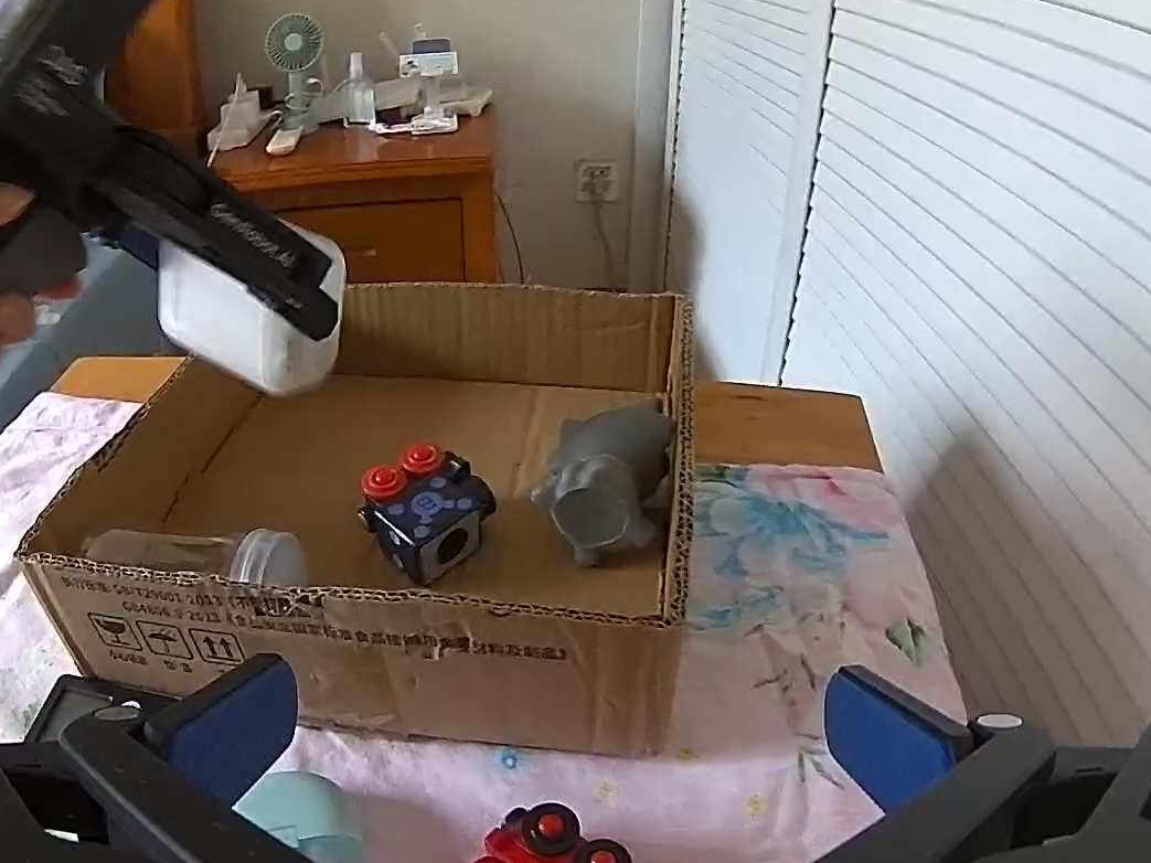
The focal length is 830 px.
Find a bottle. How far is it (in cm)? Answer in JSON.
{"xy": [361, 95], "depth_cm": 122.4}
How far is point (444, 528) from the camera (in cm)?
33.5
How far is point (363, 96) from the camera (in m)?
1.23
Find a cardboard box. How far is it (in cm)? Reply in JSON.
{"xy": [526, 648], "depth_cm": 25.7}
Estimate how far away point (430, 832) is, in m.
0.27
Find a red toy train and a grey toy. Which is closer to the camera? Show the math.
Red toy train: pixel (533, 852), depth ≈ 24.0 cm
Grey toy: pixel (606, 464), depth ≈ 33.0 cm
Comparison: 24.0 < 33.0
Closer: red toy train
